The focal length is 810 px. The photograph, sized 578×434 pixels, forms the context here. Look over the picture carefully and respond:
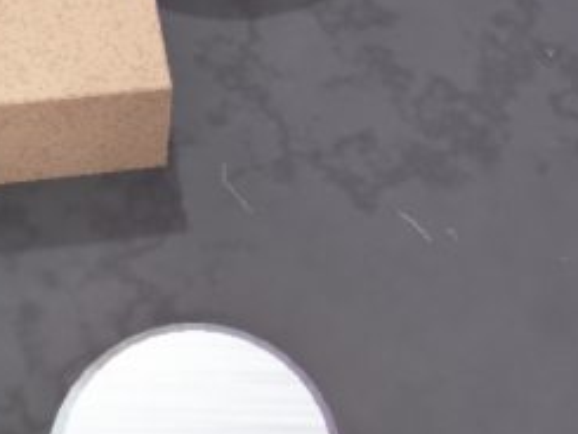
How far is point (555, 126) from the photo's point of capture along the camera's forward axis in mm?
340

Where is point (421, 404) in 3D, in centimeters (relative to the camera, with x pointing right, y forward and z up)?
(4.4, 27.8, -6.4)

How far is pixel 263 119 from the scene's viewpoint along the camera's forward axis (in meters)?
0.318

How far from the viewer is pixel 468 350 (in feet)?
0.950

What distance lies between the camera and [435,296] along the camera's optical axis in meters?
0.297

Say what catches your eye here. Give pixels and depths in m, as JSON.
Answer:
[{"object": "box", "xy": [17, 48], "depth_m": 0.254}]

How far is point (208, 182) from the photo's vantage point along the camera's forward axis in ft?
0.989

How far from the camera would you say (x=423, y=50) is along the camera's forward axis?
347mm

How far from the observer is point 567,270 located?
0.311 metres

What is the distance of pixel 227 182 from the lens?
0.303 metres
